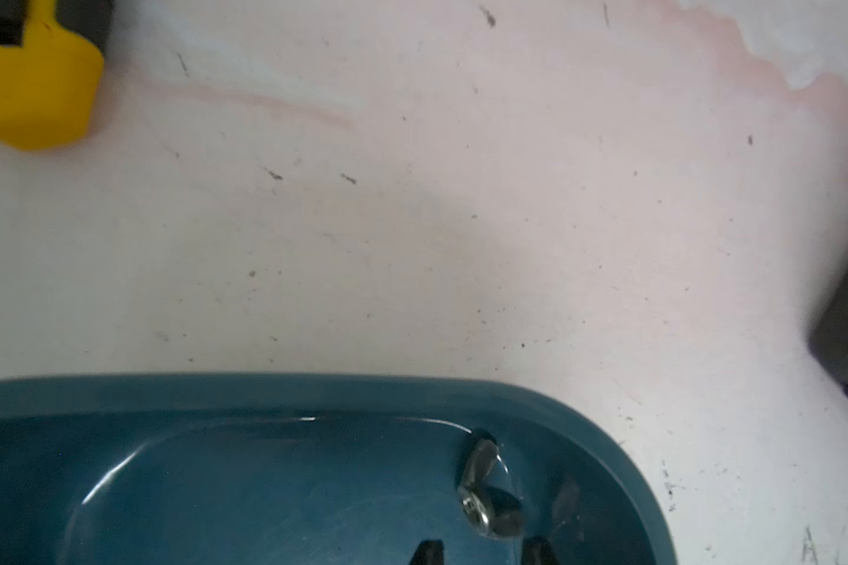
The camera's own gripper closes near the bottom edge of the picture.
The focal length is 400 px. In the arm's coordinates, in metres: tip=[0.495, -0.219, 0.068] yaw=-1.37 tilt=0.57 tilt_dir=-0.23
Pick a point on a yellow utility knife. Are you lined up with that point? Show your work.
Yellow utility knife: at (17, 71)
Spot straight below the gripper: (451, 501)
Gap right in the image ≈ -0.112 m
Gap up in the image ≈ 0.114 m
Image right, in the arm's axes = (cos(yaw), sin(yaw)) = (cos(-1.37), sin(-1.37)) = (0.199, -0.980)
Image up, in the arm's axes = (-sin(yaw), cos(yaw)) = (0.980, 0.199)
Move = gap right × image right + gap up × image up = -0.112 × (0.199, -0.980) + 0.114 × (0.980, 0.199) = (0.089, 0.132) m
Goal = tip + move = (0.495, -0.219) + (0.089, 0.132) = (0.584, -0.087) m
Length of the move = √(0.089² + 0.132²) = 0.159 m
Lined up (within 0.02 m)? 0.159 ≥ 0.02, so no
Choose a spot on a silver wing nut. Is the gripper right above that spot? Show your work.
Silver wing nut: at (477, 500)
Spot straight below the gripper: (451, 501)
Gap right in the image ≈ 0.008 m
Gap up in the image ≈ 0.003 m
Image right, in the arm's axes = (cos(yaw), sin(yaw)) = (cos(-1.37), sin(-1.37)) = (0.199, -0.980)
Image up, in the arm's axes = (-sin(yaw), cos(yaw)) = (0.980, 0.199)
Move = gap right × image right + gap up × image up = 0.008 × (0.199, -0.980) + 0.003 × (0.980, 0.199) = (0.005, -0.007) m
Goal = tip + move = (0.495, -0.219) + (0.005, -0.007) = (0.500, -0.226) m
Length of the move = √(0.005² + (-0.007)²) = 0.009 m
Lined up (within 0.02 m)? 0.009 < 0.02, so yes
